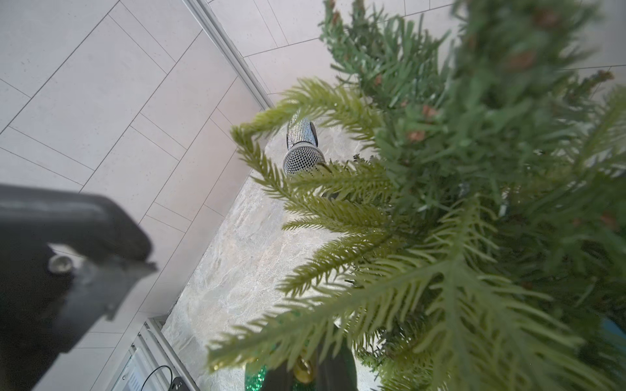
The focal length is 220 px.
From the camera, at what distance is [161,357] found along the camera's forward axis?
56.9cm

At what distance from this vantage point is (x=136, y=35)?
0.471 m

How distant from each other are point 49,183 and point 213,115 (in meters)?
0.371

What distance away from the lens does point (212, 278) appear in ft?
1.987

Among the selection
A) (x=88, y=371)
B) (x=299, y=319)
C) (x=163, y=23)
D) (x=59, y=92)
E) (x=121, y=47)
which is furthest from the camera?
(x=88, y=371)

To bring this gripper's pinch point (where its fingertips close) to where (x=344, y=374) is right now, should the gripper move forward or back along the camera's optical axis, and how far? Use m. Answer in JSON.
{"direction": "back", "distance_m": 0.030}

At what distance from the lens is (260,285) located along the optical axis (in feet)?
1.721

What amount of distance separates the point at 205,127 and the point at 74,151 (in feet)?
0.913

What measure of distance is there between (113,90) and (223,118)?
0.249m

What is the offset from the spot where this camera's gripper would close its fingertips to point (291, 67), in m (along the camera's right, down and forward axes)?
(-0.034, -0.387, 0.475)

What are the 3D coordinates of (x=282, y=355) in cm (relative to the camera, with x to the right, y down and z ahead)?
(-0.7, 4.4, 6.9)

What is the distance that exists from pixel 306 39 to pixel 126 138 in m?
0.459

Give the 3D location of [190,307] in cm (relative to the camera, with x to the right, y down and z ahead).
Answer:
(-30.8, 25.7, 59.7)

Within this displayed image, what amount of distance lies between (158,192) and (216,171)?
16.3 cm

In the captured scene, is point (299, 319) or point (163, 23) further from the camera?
point (163, 23)

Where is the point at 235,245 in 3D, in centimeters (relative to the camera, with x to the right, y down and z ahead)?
(-19.3, 10.3, 62.0)

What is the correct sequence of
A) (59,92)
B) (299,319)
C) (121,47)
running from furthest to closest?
(121,47)
(59,92)
(299,319)

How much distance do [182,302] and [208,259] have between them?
129 mm

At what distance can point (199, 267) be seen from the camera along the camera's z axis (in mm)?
649

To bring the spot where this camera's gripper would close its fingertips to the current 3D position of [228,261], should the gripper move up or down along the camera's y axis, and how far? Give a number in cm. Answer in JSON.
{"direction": "down", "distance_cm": 9.1}

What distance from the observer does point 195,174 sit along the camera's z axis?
0.635 meters

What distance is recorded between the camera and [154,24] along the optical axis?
1.598 feet

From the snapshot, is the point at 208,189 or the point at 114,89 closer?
the point at 114,89

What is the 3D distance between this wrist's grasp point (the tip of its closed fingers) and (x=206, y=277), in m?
0.606

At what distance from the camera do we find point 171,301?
68.0cm

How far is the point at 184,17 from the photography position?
0.521 meters

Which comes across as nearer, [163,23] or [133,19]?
[133,19]
